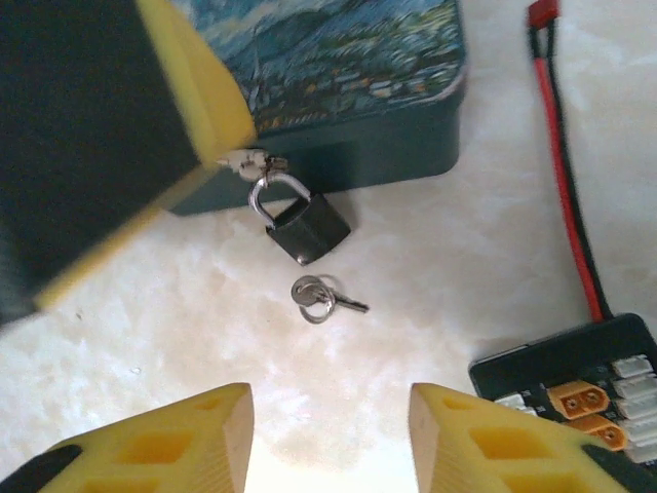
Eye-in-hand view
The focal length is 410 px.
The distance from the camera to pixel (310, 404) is 20 cm.
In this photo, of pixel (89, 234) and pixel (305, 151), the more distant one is pixel (305, 151).
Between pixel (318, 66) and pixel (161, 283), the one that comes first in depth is pixel (318, 66).
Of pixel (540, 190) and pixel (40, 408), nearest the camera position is pixel (540, 190).
